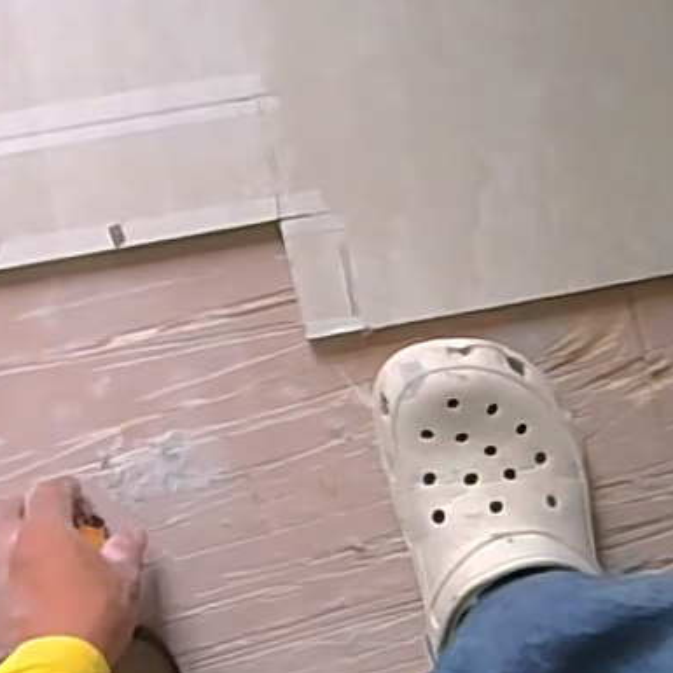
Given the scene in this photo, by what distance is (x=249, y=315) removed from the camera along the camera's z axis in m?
0.61

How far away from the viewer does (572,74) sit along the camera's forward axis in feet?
1.95

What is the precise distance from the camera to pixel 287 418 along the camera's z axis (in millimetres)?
616

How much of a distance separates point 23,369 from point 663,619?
1.335 ft

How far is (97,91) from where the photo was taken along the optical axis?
0.60 metres

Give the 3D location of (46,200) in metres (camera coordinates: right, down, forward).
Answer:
(-0.172, -0.082, 0.599)

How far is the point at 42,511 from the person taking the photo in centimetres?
54.2

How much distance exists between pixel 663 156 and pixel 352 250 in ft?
0.65

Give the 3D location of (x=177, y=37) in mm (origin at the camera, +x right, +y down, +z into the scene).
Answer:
(-95, -180, 594)

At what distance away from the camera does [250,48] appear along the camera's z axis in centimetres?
59.3

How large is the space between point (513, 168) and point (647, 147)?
83 millimetres

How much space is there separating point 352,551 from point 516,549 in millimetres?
120

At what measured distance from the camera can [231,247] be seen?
0.61m

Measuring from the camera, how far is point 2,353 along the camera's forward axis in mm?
611

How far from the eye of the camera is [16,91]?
1.965ft

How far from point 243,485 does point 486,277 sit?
0.20 m

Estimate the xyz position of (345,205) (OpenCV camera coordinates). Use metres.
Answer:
(0.006, -0.080, 0.596)

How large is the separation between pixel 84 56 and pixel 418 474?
0.32 m
